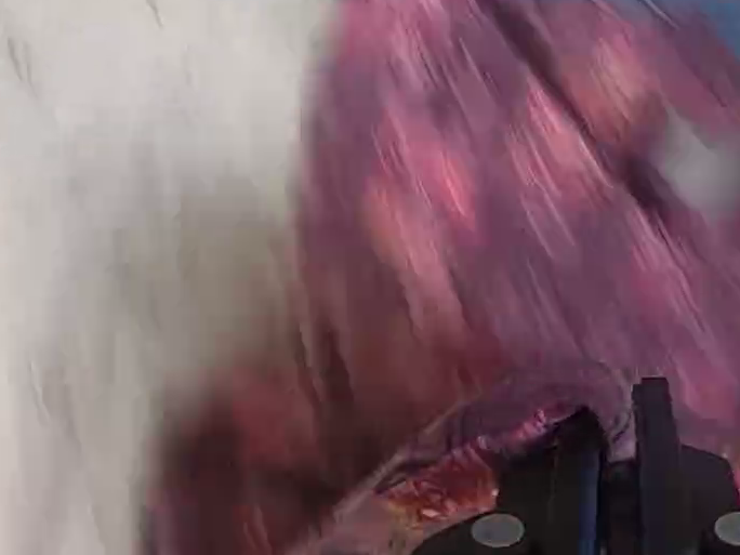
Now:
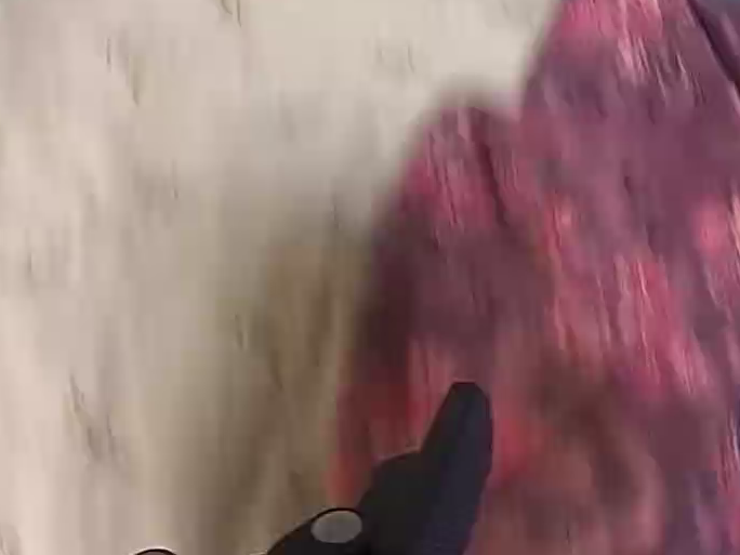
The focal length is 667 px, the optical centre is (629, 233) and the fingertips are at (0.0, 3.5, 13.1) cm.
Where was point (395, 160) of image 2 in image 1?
[179, 198]
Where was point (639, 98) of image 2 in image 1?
[423, 99]
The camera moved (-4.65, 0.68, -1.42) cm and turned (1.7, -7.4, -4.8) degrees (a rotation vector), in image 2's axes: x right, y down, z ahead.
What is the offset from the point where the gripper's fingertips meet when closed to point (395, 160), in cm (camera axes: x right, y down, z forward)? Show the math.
Same point in image 1: (179, 198)
Lens distortion: too large to triangulate
Estimated depth: about 22.6 cm
Right of the camera: about -8.3 cm
Down from the camera: about -2.6 cm
From the fingertips = (right, down, depth) - fingertips = (-8.3, -2.6, 22.6) - (0.0, 3.5, 13.1) = (-8.3, -6.1, 9.5) cm
Is that point where the fingertips would close? no
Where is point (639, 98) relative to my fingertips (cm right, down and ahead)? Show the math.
Same point in image 1: (423, 99)
Lens distortion: too large to triangulate
Estimated depth: about 27.2 cm
Right of the camera = (x - centre x) * depth / focal length = (639 - 629) * 27.2 / 667 = 0.4 cm
Down from the camera = (y - centre y) * depth / focal length = (98 - 233) * 27.2 / 667 = -5.5 cm
From the fingertips = (right, down, depth) - fingertips = (0.4, -5.5, 27.2) - (0.0, 3.5, 13.1) = (0.4, -9.0, 14.1) cm
Is that point where the fingertips would close? no
